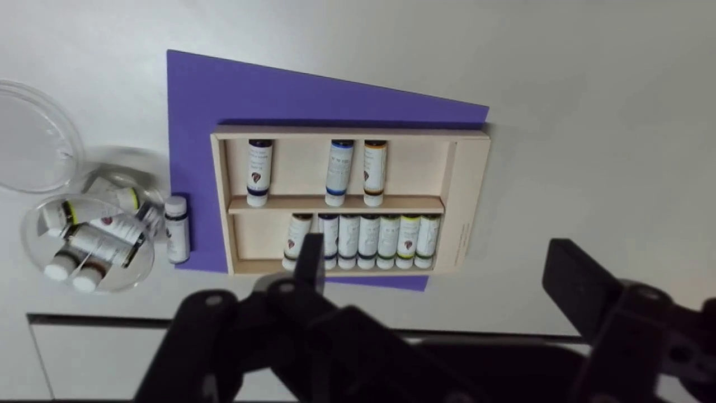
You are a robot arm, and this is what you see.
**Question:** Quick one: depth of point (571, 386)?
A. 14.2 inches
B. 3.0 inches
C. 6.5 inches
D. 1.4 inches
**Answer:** B. 3.0 inches

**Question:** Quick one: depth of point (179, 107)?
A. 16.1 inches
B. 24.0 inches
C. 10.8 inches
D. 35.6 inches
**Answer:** A. 16.1 inches

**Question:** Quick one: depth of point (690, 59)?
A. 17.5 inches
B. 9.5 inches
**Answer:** A. 17.5 inches

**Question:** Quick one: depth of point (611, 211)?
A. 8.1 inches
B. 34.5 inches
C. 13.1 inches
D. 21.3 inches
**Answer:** D. 21.3 inches

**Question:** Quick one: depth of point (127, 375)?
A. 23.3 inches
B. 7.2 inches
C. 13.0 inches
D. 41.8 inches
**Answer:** A. 23.3 inches

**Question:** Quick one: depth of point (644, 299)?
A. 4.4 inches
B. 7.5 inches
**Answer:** A. 4.4 inches

